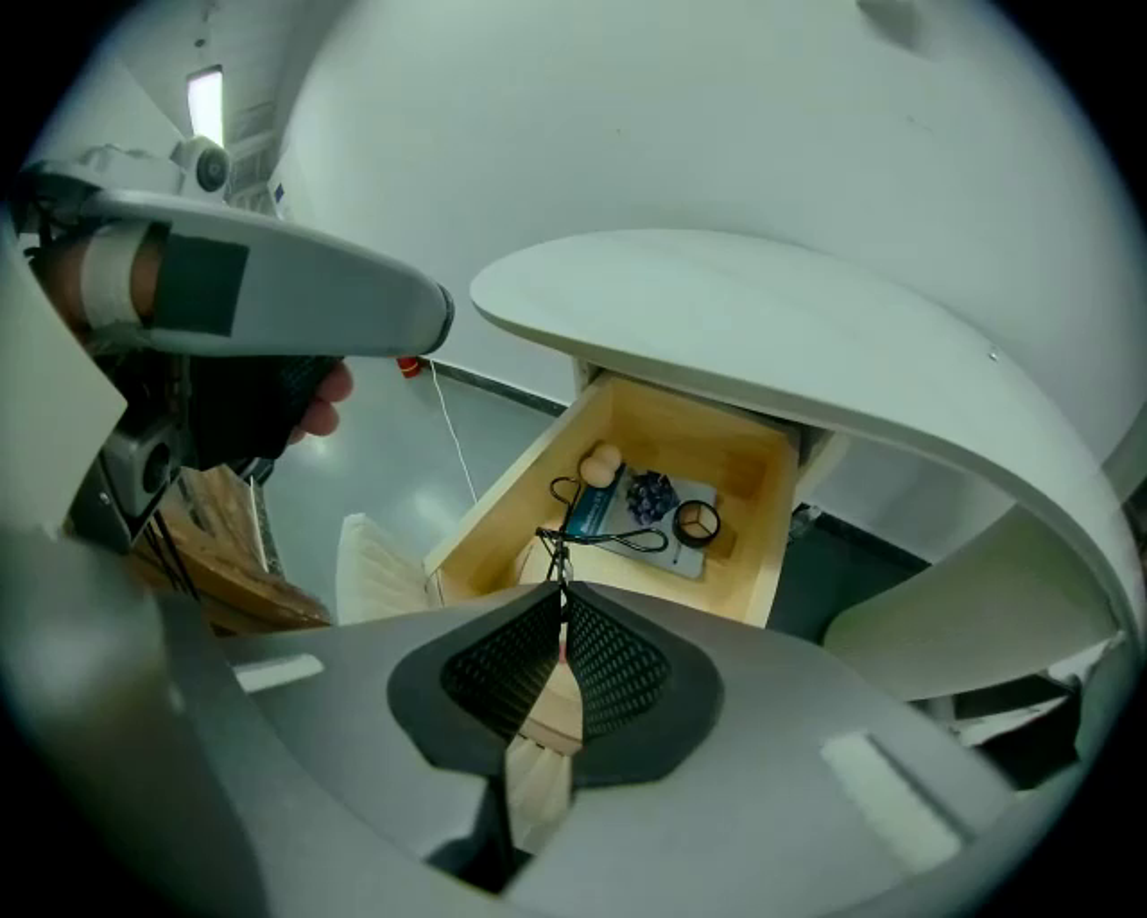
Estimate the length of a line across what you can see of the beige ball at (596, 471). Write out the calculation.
True size ≈ 5.5 cm
Endpoints: (585, 483), (618, 450)
Size in pixels = √((618 − 585)² + (483 − 450)²) = 47 px
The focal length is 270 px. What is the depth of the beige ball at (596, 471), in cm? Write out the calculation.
Depth = focal length × true size ÷ size in pixels = 270 × 5.5 ÷ 47 = 31.6 cm
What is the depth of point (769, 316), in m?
0.115
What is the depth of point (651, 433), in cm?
33.3
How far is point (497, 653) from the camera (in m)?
0.065
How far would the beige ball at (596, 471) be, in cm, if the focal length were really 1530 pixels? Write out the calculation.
Depth = focal length × true size ÷ size in pixels = 1530 × 5.5 ÷ 47 = 179.0 cm
